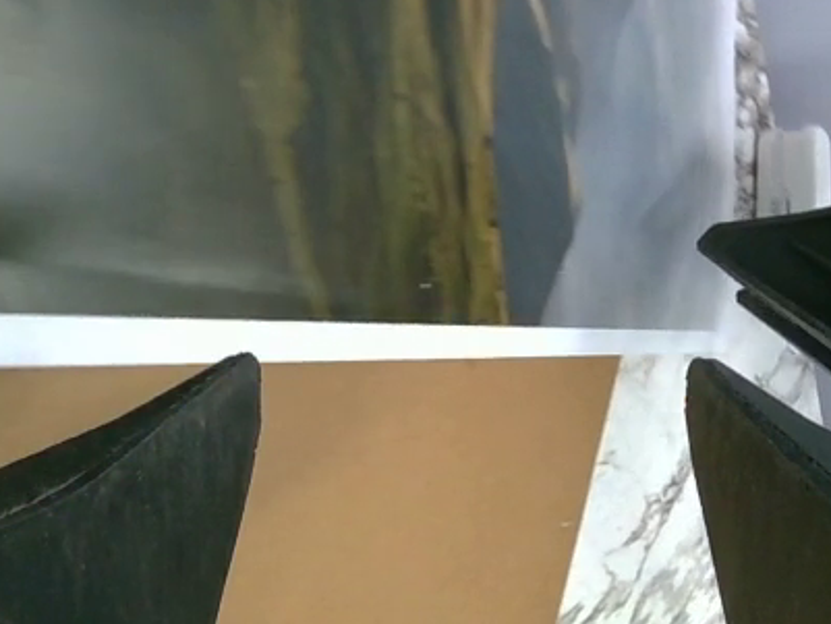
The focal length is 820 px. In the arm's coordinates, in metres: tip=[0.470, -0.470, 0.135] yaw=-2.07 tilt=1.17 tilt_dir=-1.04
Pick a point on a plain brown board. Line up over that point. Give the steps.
Plain brown board: at (388, 614)
Going straight down, the gripper lands at: (180, 352)
Offset right in the image ≈ 0.080 m
Offset up in the image ≈ -0.093 m
Image right, in the arm's axes = (cos(yaw), sin(yaw)) = (cos(-2.07), sin(-2.07)) = (-0.479, -0.878)
Image up, in the arm's axes = (-sin(yaw), cos(yaw)) = (0.878, -0.479)
Move = offset right × image right + offset up × image up = 0.080 × (-0.479, -0.878) + (-0.093) × (0.878, -0.479) = (-0.120, -0.026) m
New position = tip + move = (0.470, -0.470) + (-0.120, -0.026) = (0.350, -0.496) m
Length of the move = √((-0.120)² + (-0.026)²) = 0.123 m
Lined up already (within 0.02 m)? 0.123 ≥ 0.02, so no
